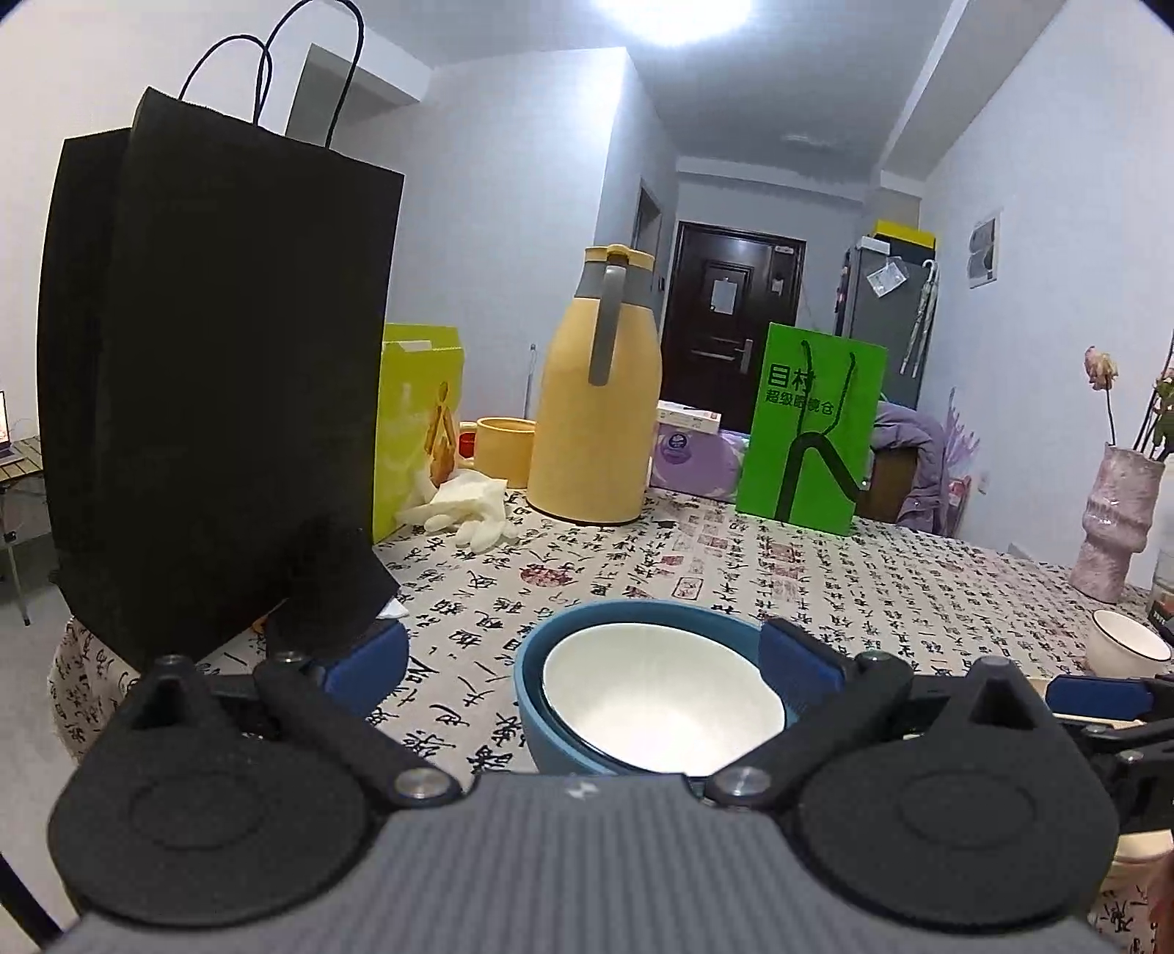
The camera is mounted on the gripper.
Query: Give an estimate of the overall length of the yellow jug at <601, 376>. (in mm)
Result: about 311 mm
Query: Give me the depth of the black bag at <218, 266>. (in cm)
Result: about 23.7 cm
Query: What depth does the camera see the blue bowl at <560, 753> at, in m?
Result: about 0.179 m
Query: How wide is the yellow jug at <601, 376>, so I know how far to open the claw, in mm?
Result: about 133 mm
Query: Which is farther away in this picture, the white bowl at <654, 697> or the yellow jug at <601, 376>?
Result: the yellow jug
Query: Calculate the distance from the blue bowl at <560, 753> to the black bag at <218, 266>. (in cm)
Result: about 29.7 cm
